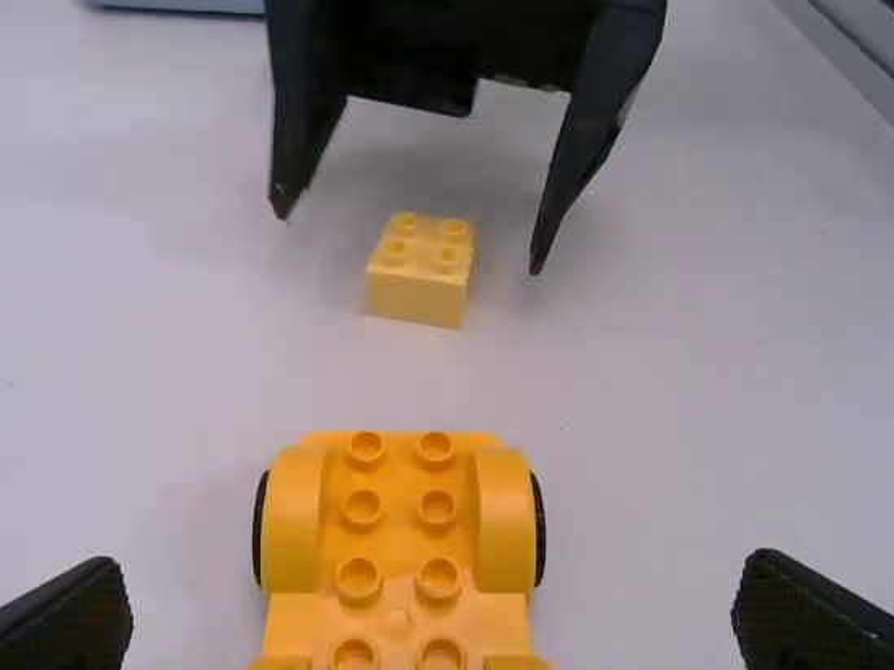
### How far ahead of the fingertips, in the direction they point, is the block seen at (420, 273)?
12.4 cm

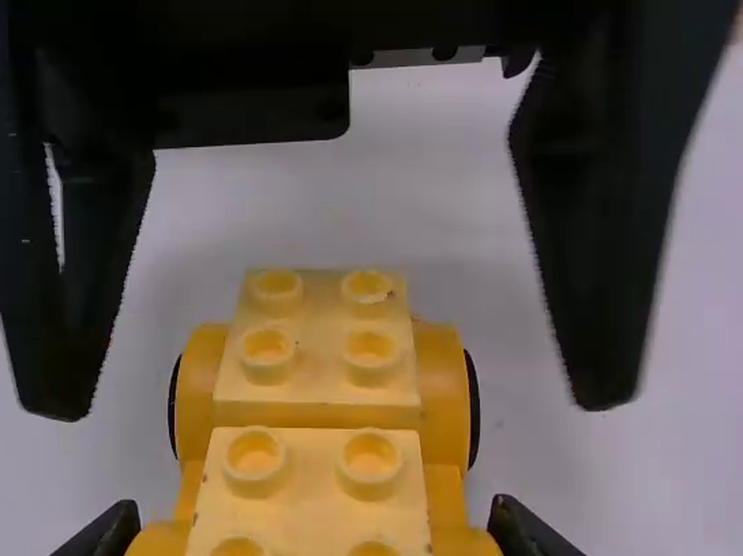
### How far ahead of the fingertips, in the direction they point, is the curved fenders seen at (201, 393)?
1.5 cm

